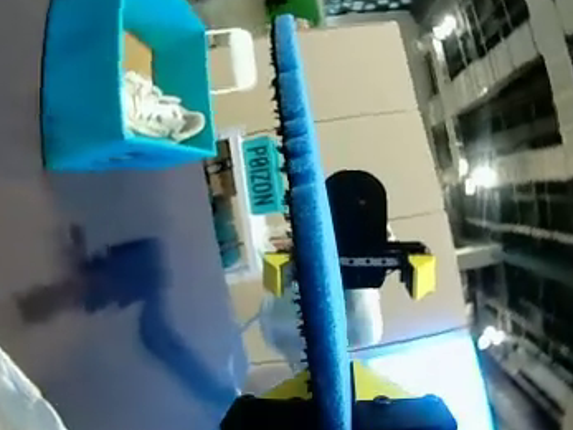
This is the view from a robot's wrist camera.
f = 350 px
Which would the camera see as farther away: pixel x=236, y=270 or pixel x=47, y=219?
pixel x=236, y=270

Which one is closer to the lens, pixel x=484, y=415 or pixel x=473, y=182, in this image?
pixel x=484, y=415

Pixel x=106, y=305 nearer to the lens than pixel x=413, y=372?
yes

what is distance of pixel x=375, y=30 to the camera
2.41 m

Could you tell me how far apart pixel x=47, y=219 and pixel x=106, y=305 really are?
0.16 m

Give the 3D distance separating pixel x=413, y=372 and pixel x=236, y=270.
1.21 m

